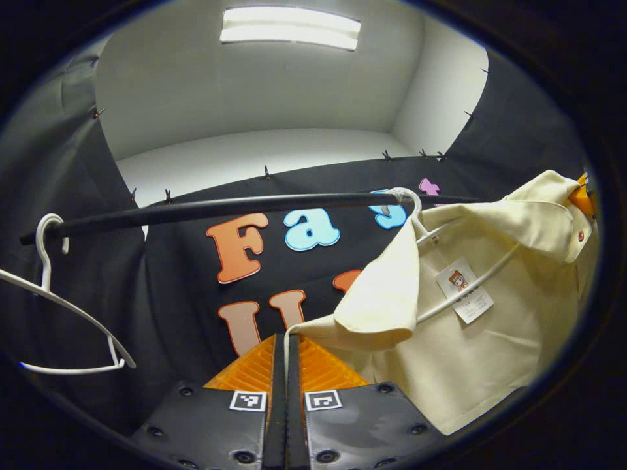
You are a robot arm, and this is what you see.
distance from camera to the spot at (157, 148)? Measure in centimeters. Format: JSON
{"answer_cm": 148.2}

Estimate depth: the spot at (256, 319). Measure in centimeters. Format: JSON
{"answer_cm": 62.0}

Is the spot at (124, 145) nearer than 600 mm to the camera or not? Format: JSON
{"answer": false}

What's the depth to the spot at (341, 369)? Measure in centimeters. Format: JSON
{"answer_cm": 9.0}

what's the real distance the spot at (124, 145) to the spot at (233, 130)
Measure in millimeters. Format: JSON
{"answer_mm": 1183}

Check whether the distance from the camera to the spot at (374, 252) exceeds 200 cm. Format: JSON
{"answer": false}

